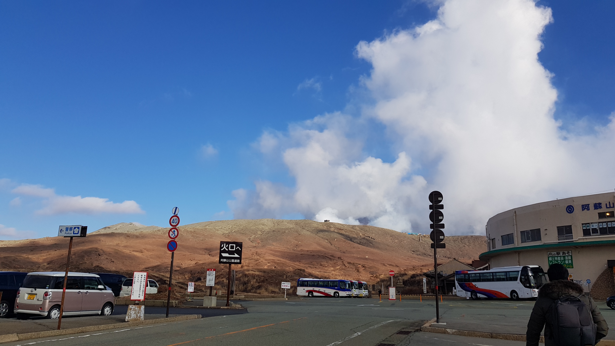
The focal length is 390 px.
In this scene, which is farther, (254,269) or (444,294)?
(254,269)

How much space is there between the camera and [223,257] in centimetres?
2953

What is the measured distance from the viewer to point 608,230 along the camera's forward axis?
4234 cm

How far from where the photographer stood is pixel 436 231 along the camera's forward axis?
1655 cm

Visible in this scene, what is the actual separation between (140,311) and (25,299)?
4844 millimetres

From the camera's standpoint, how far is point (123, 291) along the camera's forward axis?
114ft

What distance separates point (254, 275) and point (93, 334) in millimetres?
55478

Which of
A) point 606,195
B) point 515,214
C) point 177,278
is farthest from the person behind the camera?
point 177,278

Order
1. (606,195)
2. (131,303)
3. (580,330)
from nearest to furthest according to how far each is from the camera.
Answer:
(580,330) → (131,303) → (606,195)

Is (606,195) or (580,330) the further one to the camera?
(606,195)

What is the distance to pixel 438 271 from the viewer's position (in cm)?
6662

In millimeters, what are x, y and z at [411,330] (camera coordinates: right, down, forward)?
(3750, 5648, 14188)

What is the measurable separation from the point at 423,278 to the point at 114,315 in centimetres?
4917

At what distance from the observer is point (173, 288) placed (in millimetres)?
44312

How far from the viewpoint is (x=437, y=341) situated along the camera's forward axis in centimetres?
1153

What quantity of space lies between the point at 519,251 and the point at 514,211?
5098mm

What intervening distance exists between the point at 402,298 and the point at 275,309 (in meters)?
26.5

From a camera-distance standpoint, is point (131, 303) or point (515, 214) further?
point (515, 214)

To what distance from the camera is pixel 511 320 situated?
17.7 metres

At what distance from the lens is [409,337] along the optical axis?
12117 mm

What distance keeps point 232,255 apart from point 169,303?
5.41 meters

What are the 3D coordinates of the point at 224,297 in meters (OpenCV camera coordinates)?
(-8.06, 12.12, 38.28)

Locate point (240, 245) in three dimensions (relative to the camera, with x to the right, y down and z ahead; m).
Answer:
(-5.21, 5.63, 30.56)
